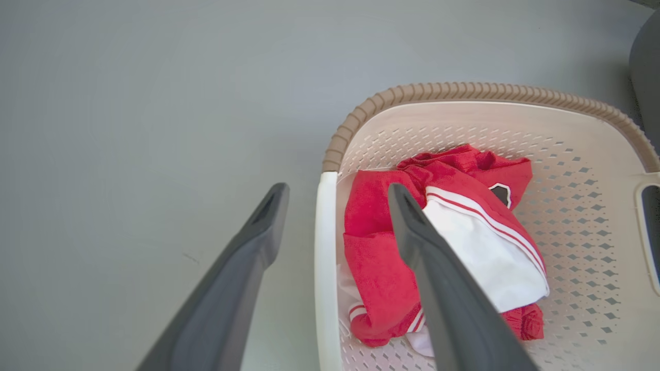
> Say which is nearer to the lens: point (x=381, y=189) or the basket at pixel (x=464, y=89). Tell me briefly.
Should be the basket at pixel (x=464, y=89).
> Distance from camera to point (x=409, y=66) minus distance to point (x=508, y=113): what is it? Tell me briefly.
142 millimeters.
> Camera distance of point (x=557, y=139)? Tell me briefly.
221 millimeters from the camera.
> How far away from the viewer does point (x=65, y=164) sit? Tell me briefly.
About 233 millimeters.
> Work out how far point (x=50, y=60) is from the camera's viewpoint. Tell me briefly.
245 millimeters from the camera.
